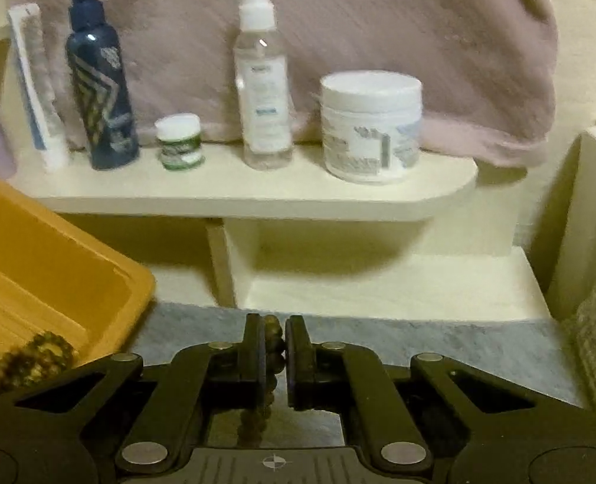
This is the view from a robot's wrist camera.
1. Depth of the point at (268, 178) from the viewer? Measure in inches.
11.1 inches.
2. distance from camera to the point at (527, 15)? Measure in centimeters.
Close to 24.5 centimeters.
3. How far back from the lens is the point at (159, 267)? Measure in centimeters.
Roughly 37.5 centimeters from the viewpoint.
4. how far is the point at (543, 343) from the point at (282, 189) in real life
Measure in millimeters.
Roughly 208 millimeters in a straight line.
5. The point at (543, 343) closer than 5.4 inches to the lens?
No.
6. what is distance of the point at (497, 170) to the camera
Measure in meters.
It's 0.324 meters away.
